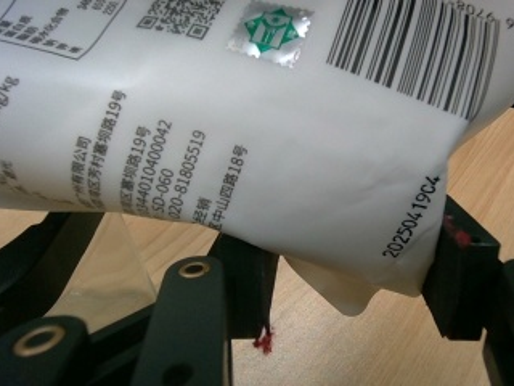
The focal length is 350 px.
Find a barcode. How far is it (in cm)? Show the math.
Pixel: (177, 16)
Endpoints: (142, 20), (212, 20)
Span in the image = 212 − 142 = 70 px
True span ≈ 1.3 cm
Depth = focal length × true span ÷ span in the image = 350 × 1.3 ÷ 70 = 6.5 cm
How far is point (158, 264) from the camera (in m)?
0.194
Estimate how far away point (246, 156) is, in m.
0.056
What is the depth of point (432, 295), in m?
0.077
